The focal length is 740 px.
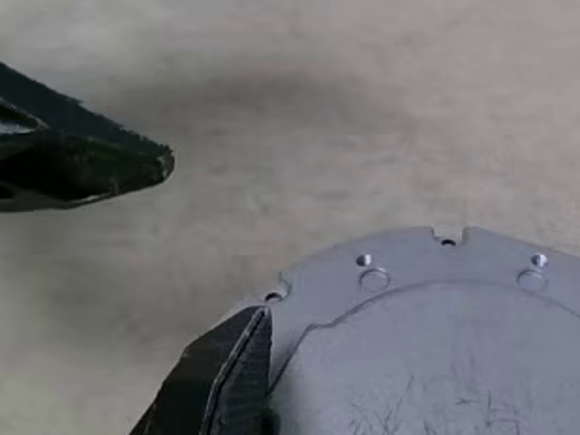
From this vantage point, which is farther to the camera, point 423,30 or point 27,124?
point 423,30

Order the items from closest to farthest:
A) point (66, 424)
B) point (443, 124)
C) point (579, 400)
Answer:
1. point (579, 400)
2. point (66, 424)
3. point (443, 124)

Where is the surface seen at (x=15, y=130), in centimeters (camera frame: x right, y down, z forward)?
(-3.8, -1.2, 10.8)

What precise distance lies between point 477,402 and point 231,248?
0.088 metres

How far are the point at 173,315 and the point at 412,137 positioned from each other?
0.260ft

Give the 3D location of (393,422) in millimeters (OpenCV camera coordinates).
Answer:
(14, 27, 97)

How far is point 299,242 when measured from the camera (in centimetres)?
17.3

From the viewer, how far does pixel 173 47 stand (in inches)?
9.22

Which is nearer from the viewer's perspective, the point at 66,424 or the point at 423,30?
the point at 66,424

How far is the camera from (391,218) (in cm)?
17.5

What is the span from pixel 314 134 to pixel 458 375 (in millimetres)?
110

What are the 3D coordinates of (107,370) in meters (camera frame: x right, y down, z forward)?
(-0.035, 0.030, 0.150)

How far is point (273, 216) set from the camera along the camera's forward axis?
180 mm

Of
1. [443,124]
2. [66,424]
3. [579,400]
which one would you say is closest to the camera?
[579,400]

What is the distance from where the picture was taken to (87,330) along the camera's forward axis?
6.23 inches

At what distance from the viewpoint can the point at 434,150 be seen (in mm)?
191

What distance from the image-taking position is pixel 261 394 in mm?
97

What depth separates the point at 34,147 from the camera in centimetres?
11.0

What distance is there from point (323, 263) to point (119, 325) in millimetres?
57

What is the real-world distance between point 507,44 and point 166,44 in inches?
4.19

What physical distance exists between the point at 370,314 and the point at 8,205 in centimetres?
5.9

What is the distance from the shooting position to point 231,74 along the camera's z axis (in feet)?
0.728
